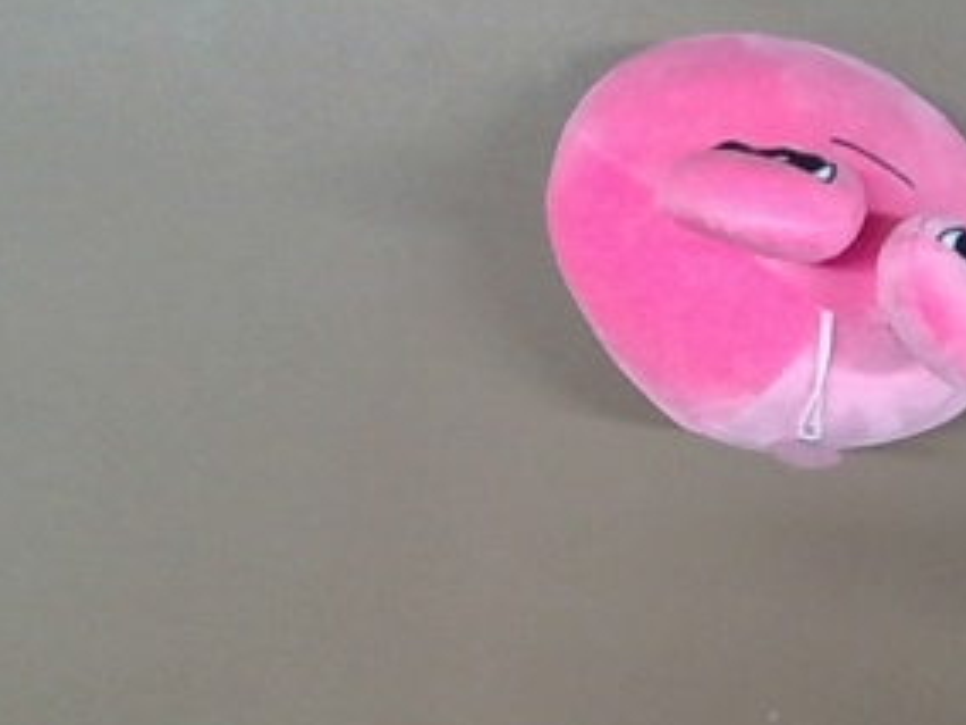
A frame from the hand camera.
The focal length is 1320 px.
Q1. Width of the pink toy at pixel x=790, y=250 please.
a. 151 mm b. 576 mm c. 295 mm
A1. a.

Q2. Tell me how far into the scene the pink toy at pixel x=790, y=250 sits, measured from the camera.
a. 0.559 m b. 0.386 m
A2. b.

